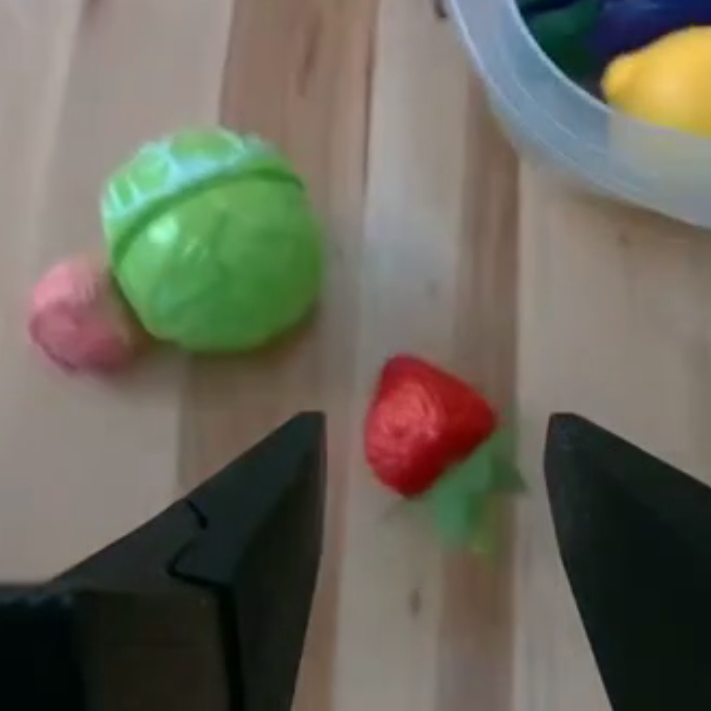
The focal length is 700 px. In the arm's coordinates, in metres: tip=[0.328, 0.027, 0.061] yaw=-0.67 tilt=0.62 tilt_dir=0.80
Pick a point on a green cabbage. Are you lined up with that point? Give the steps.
Green cabbage: at (213, 239)
Spot straight below the gripper: (419, 470)
Gap right in the image: about -0.045 m
Gap up in the image: about 0.045 m
Image right, in the arm's axes = (cos(yaw), sin(yaw)) = (cos(-0.67), sin(-0.67)) = (0.784, -0.621)
Image up, in the arm's axes = (-sin(yaw), cos(yaw)) = (0.621, 0.784)
Move = gap right * image right + gap up * image up = -0.045 * (0.784, -0.621) + 0.045 * (0.621, 0.784) = (-0.007, 0.063) m
Target = tip + move = (0.328, 0.027) + (-0.007, 0.063) = (0.321, 0.090) m
Distance to move = sqrt((-0.007)^2 + 0.063^2) = 0.063 m
Lined up (within 0.02 m)? 0.063 >= 0.02, so no
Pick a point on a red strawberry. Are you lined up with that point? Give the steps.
Red strawberry: at (425, 428)
Spot straight below the gripper: (419, 470)
Gap right in the image: about 0.001 m
Gap up in the image: about 0.008 m
Image right, in the arm's axes = (cos(yaw), sin(yaw)) = (cos(-0.67), sin(-0.67)) = (0.784, -0.621)
Image up, in the arm's axes = (-sin(yaw), cos(yaw)) = (0.621, 0.784)
Move = gap right * image right + gap up * image up = 0.001 * (0.784, -0.621) + 0.008 * (0.621, 0.784) = (0.006, 0.006) m
Target = tip + move = (0.328, 0.027) + (0.006, 0.006) = (0.334, 0.033) m
Distance to move = sqrt(0.006^2 + 0.006^2) = 0.008 m
Lined up (within 0.02 m)? 0.008 < 0.02, so yes
